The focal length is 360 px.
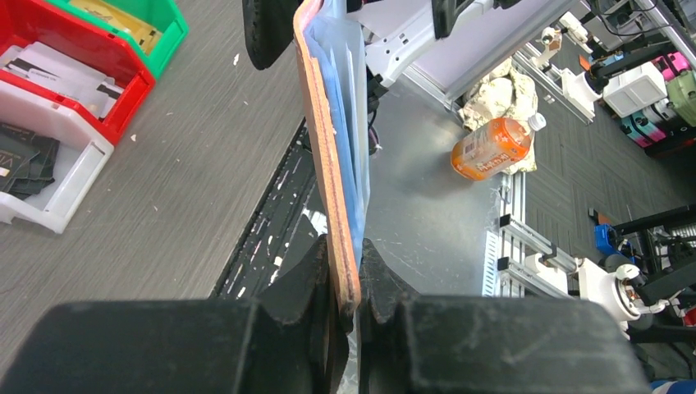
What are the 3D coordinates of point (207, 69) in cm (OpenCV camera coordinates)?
(-23.2, -21.4, 58.1)

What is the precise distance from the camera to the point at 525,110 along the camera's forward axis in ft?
2.892

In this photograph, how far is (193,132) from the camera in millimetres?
528

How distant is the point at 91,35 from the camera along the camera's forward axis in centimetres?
43.3

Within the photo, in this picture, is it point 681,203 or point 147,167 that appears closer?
point 147,167

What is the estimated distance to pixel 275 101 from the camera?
2.063 ft

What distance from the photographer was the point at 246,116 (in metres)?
0.586

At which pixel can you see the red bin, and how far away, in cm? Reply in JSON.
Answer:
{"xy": [124, 82], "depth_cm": 49.1}

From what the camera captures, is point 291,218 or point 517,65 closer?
point 291,218

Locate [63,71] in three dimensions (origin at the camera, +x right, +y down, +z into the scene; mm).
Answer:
(-368, -165, 455)

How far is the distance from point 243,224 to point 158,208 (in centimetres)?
11.2

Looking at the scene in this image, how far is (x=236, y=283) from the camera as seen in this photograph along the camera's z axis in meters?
0.479

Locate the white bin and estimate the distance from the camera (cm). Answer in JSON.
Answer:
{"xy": [74, 176], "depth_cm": 39.1}

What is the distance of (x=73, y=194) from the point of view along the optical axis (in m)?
0.391

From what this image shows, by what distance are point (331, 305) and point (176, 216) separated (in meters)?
0.431

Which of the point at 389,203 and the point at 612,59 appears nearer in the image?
the point at 389,203

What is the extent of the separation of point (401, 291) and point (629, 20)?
1.025 metres

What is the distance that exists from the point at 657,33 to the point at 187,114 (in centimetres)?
105.9

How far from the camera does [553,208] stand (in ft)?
8.508

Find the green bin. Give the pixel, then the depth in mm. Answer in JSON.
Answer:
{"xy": [168, 25], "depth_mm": 541}
